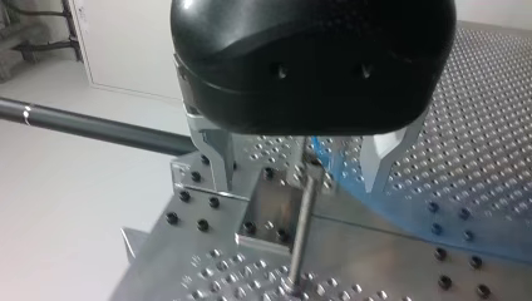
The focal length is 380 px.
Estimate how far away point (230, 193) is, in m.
0.381
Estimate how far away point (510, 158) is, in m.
0.470
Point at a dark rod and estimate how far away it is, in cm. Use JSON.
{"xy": [133, 136], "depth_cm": 49.8}
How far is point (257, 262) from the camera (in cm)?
32.1
